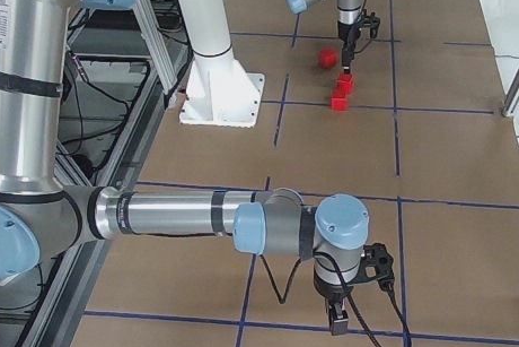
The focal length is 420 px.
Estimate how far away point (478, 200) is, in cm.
123.9
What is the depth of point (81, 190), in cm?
71.9
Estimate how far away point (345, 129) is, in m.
1.404
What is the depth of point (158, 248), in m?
1.148
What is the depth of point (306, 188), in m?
1.262
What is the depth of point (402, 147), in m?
1.357
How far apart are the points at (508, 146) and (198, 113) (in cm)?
104.2
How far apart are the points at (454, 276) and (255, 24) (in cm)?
132.8
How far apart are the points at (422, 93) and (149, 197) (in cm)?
110.4
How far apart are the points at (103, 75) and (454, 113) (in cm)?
233.9
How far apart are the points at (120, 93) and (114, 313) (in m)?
1.984
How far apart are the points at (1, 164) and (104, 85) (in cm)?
237.9
